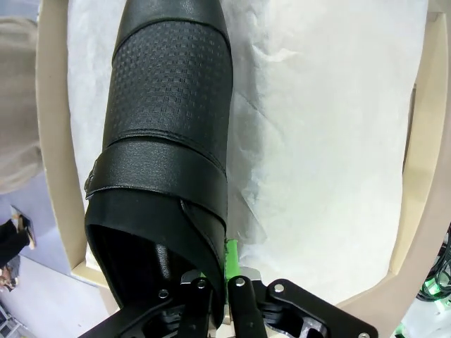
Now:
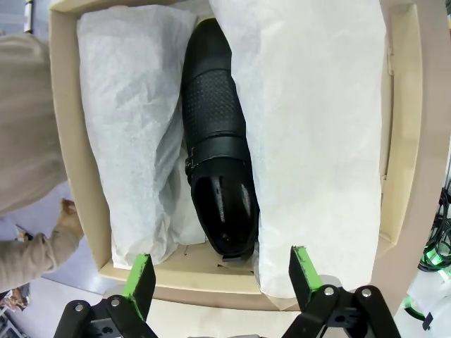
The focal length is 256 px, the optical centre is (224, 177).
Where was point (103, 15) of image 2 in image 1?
out of view
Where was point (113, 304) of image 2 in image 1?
on the gripper
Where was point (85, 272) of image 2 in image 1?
hidden
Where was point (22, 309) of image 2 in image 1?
[10, 290]
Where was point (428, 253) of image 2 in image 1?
[426, 282]
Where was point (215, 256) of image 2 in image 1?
hidden
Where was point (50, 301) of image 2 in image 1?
[38, 285]
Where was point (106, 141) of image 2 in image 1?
[87, 132]
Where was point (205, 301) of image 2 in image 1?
hidden
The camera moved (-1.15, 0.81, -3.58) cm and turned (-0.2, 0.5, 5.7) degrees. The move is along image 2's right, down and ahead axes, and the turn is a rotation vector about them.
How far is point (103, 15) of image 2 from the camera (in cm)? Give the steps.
Same point in image 1: out of view, so can't triangulate
Depth ≈ 20.3 cm
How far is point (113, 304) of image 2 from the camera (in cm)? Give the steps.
Same point in image 1: it moves with the camera, so can't triangulate
Depth ≈ 8.8 cm
